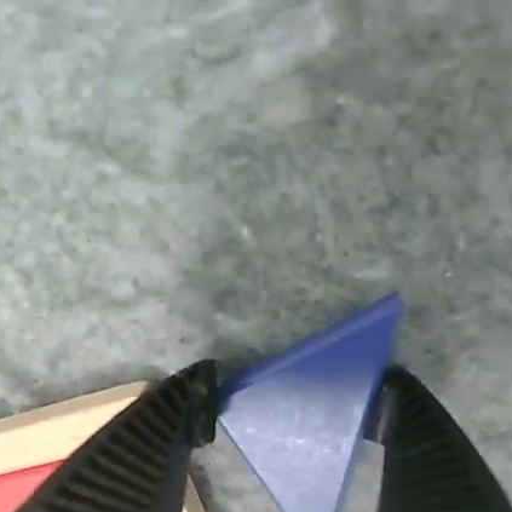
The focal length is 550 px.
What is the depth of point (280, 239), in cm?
11.3
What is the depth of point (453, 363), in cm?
11.6
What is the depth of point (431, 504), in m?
0.09
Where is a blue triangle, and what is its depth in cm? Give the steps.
Location: (294, 414)
Edge pixels: (225, 383), (363, 429)
Size in pixels = √((363 - 225)² + (429 - 383)²) = 145 px
Physical size ≈ 3.0 cm
Distance from the camera = focal length × physical size / size in pixels = 550 × 3.0 / 145 = 11.4 cm
